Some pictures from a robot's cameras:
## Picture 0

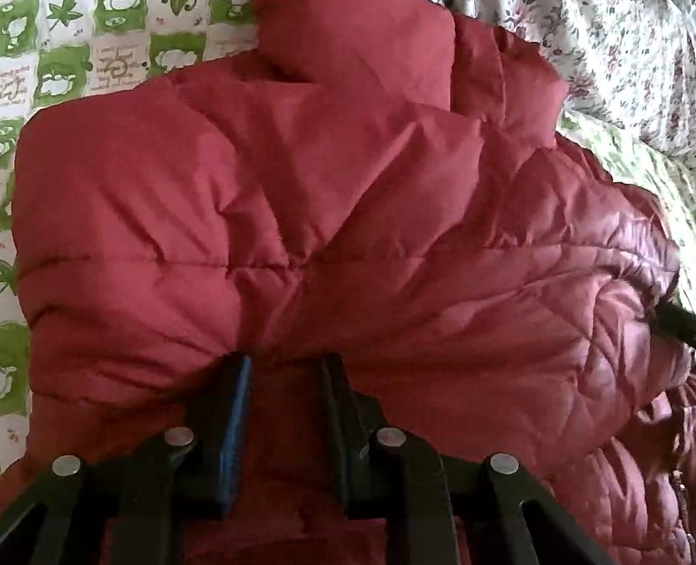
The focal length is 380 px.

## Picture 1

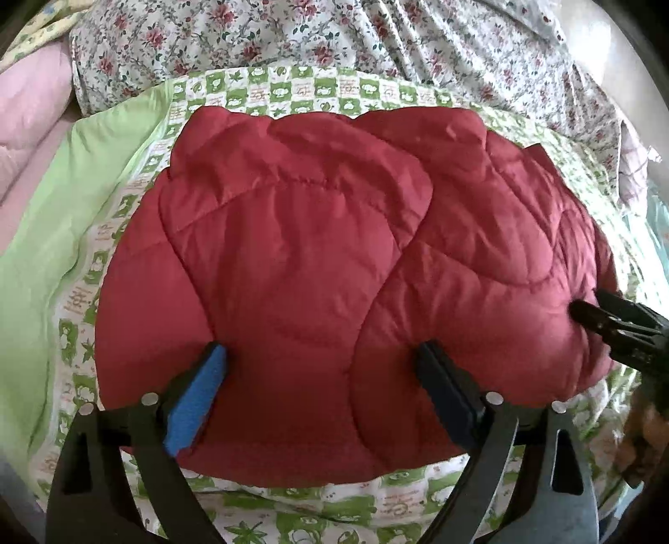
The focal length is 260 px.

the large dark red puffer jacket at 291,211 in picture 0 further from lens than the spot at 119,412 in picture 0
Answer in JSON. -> {"value": true}
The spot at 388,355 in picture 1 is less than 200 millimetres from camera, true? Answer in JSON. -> {"value": true}
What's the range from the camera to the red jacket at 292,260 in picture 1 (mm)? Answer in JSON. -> {"value_mm": 121}
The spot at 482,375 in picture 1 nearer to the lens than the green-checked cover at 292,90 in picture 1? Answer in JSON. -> {"value": true}
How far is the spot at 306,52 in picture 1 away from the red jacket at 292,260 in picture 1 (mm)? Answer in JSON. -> {"value_mm": 455}
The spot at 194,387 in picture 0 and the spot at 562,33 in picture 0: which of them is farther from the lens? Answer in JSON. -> {"value": "spot at 562,33 in picture 0"}
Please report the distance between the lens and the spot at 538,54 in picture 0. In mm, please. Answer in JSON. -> {"value_mm": 256}
